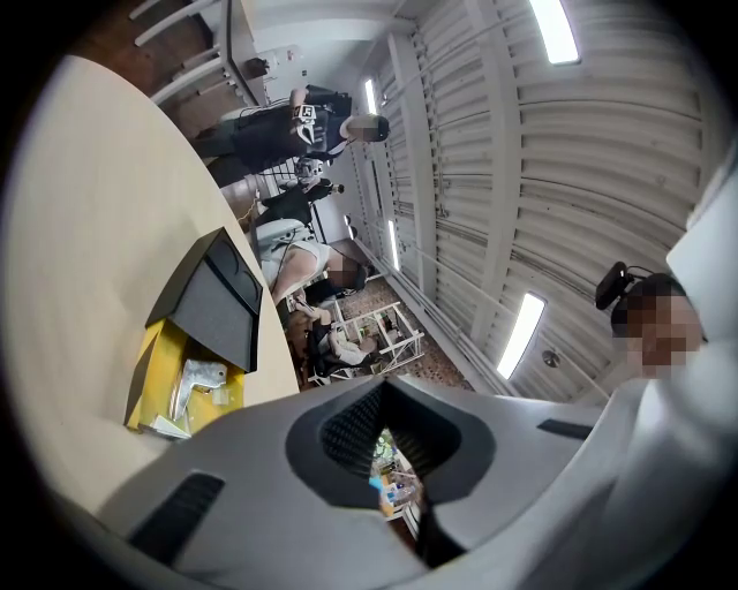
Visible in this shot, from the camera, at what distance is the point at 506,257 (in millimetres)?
1652

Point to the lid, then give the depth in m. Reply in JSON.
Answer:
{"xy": [212, 301], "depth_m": 0.234}

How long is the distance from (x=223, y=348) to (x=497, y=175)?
82.55 inches

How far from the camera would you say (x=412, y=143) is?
2125mm

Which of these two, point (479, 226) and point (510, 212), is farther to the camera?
point (479, 226)

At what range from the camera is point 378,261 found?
4.51 metres

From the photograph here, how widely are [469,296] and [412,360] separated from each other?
4.671 feet

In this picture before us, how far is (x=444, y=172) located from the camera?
2.16 metres

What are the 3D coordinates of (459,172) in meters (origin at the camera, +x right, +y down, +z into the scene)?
(1.126, -1.596, 1.903)

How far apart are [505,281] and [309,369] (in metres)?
2.62

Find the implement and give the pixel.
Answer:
[198,372]

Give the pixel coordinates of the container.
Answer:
[151,370]

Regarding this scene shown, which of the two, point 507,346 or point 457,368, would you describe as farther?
point 457,368

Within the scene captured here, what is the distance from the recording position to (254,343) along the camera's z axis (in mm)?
304

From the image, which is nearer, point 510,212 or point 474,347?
point 510,212

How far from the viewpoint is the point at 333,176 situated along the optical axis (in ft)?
14.57

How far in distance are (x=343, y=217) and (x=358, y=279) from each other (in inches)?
169.68

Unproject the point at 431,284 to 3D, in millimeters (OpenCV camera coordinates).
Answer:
(1178, -181, 3461)

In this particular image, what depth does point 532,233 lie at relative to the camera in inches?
52.14

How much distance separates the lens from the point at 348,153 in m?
4.14
